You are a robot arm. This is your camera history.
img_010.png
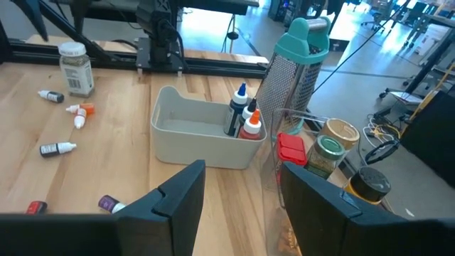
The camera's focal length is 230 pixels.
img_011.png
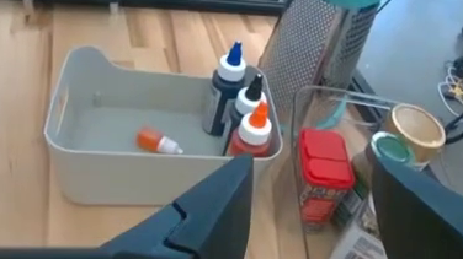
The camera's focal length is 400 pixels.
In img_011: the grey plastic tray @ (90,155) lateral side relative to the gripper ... left
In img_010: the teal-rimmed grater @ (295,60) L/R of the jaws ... right
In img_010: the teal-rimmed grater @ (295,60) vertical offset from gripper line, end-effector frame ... up: 25 millimetres
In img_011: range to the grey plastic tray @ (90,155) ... 301 millimetres
